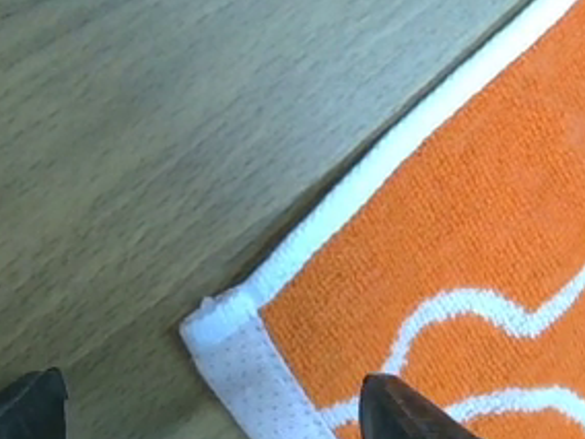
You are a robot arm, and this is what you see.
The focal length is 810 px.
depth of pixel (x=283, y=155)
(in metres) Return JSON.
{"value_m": 0.164}
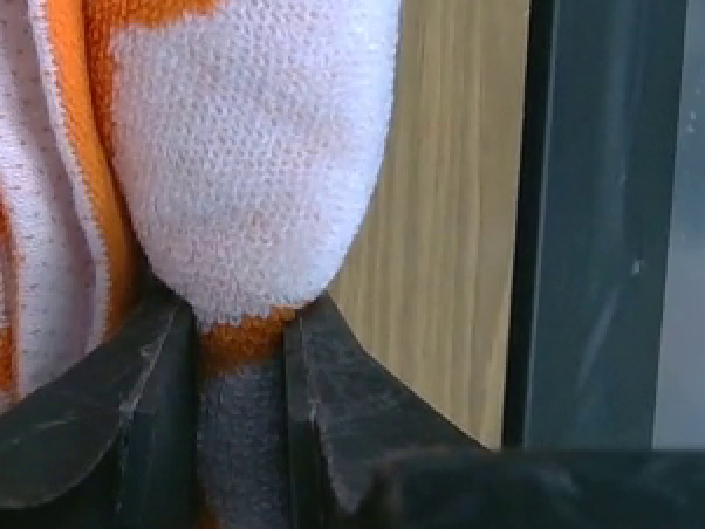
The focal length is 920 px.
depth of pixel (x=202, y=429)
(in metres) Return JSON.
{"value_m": 0.129}
